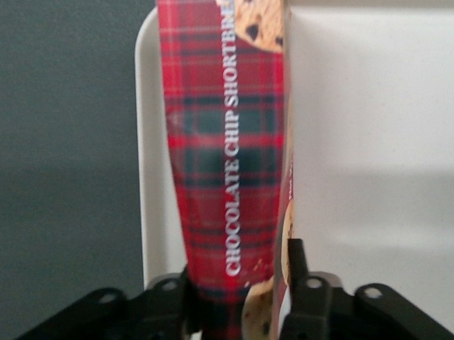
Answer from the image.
Need to align with the red cookie box at (x=227, y=148): what's my horizontal and vertical correction?
a) left: 0.1 centimeters; up: 6.1 centimeters
b) left: 0.1 centimeters; down: 6.1 centimeters
a)
